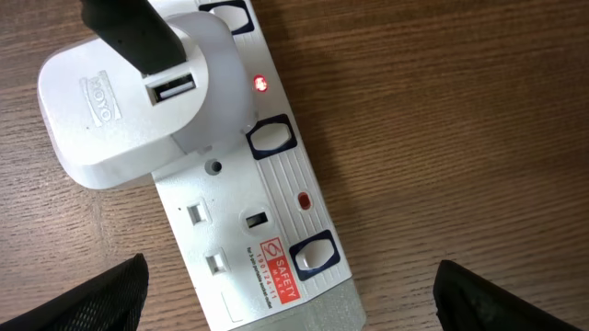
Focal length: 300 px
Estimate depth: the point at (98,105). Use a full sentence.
The estimated depth of the point at (98,105) from the camera is 3.5 in.
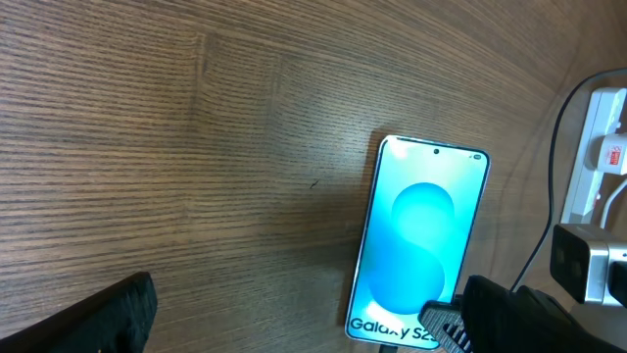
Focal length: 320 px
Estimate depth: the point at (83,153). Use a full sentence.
The estimated depth of the point at (83,153) from the camera is 4.6 in.
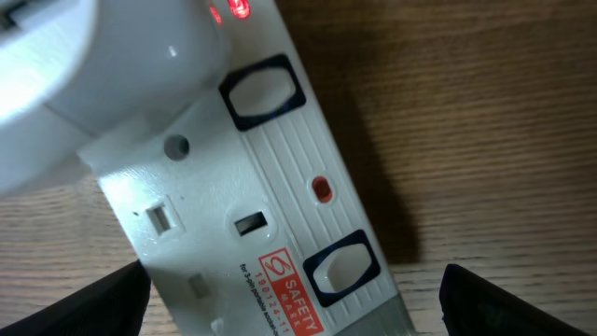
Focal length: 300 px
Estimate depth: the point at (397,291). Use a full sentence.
The estimated depth of the point at (397,291) from the camera is 3.3 in.
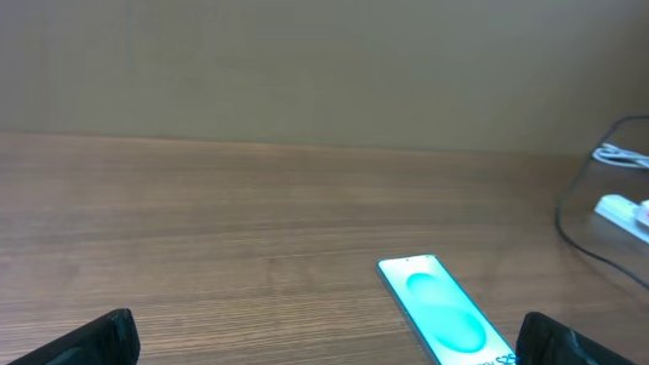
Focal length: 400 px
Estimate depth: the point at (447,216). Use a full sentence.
The estimated depth of the point at (447,216) from the camera is 20.1 in.
